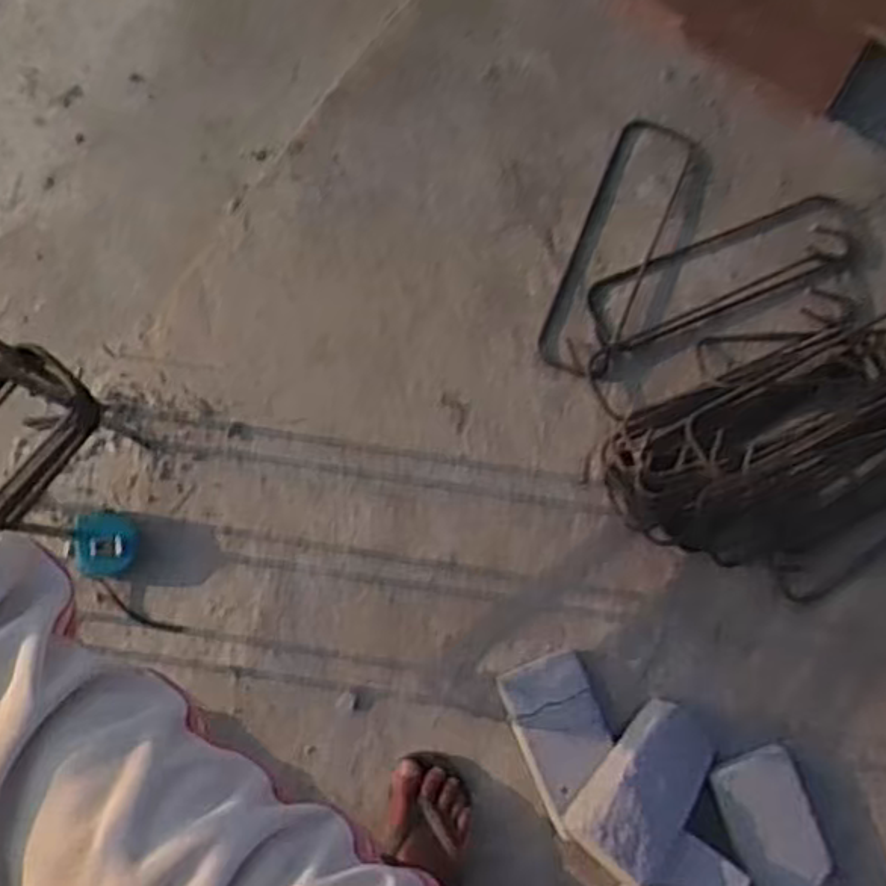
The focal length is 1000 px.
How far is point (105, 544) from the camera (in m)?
1.213
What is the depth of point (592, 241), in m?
1.288
